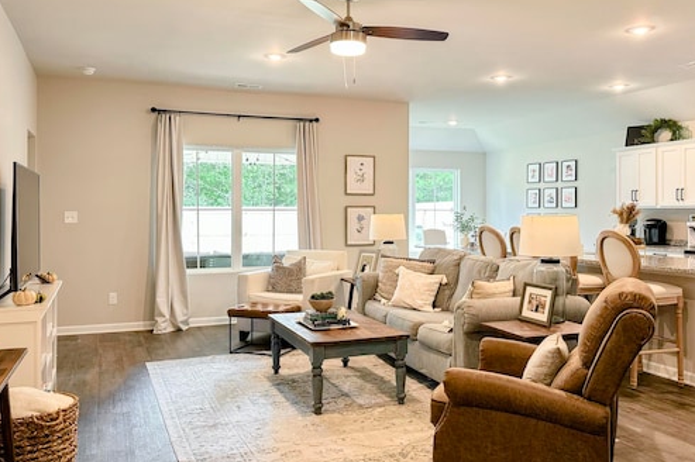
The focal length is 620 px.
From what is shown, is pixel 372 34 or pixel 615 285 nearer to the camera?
pixel 615 285

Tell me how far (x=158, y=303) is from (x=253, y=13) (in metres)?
3.50

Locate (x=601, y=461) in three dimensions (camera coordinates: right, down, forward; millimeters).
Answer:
(1026, 932, 2459)

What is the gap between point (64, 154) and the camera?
657cm

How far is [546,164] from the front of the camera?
9896 millimetres

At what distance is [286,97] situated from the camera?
294 inches

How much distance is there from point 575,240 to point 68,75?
532 cm

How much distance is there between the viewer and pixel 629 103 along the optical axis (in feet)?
25.7

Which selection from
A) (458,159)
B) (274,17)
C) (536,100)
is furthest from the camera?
(458,159)

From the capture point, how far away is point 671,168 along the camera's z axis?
7.55 m

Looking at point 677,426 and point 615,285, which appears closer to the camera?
point 615,285

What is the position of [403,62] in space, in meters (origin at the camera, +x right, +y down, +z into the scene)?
(0.54, -1.60, 5.92)

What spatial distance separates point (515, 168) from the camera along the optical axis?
10.6 metres

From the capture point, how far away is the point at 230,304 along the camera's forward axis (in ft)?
23.9

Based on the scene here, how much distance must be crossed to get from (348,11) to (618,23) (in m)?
2.12

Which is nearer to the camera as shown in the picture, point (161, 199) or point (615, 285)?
point (615, 285)

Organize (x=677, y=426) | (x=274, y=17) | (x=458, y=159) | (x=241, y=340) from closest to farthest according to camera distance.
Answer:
(x=677, y=426), (x=274, y=17), (x=241, y=340), (x=458, y=159)

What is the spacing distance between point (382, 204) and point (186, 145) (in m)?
2.56

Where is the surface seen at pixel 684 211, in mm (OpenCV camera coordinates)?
(4328, -242, 7913)

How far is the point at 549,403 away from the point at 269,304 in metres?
3.73

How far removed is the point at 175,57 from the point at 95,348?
2.86 meters

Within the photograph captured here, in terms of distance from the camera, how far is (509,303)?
4066mm

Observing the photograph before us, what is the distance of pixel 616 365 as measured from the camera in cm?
245
